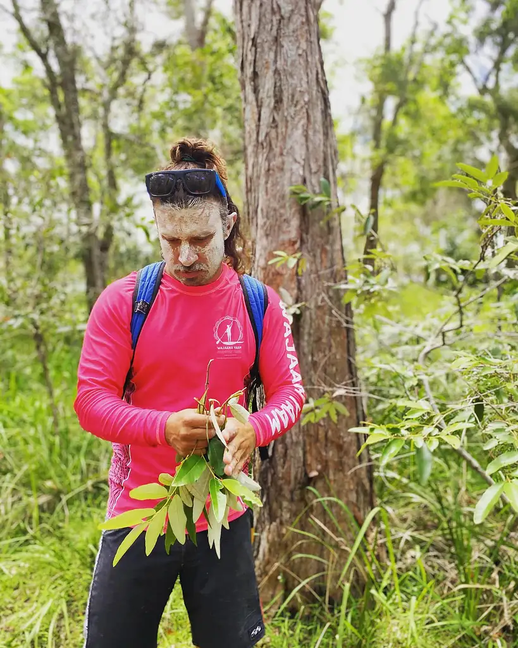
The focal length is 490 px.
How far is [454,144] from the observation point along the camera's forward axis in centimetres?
1245

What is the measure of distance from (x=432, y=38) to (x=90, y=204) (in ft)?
33.0

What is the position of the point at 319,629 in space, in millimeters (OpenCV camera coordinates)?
(267, 1345, 2137)

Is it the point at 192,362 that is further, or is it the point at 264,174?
the point at 264,174

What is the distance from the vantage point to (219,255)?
1.55 m

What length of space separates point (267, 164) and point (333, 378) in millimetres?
1064

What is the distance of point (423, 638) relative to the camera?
2.05 metres

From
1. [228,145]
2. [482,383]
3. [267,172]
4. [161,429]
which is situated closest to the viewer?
[161,429]

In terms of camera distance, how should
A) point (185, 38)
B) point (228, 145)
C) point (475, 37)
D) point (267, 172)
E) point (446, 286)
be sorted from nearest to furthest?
1. point (267, 172)
2. point (446, 286)
3. point (228, 145)
4. point (185, 38)
5. point (475, 37)

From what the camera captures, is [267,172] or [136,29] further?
[136,29]

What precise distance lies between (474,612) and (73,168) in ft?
18.0

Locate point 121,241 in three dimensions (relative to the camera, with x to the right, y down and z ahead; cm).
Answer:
(-173, -104, 614)

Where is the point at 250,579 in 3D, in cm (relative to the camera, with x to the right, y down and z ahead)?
(-3, 86, 165)

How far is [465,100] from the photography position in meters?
11.5

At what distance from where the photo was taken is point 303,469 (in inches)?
91.0

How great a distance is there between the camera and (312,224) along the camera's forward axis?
2291 mm

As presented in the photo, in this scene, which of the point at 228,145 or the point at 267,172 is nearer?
the point at 267,172

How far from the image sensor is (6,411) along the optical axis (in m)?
3.83

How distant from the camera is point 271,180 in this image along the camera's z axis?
7.54 ft

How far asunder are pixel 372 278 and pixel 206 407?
103cm

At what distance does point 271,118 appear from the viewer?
228 cm

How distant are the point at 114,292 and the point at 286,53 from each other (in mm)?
1513

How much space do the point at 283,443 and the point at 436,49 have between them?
12.1m
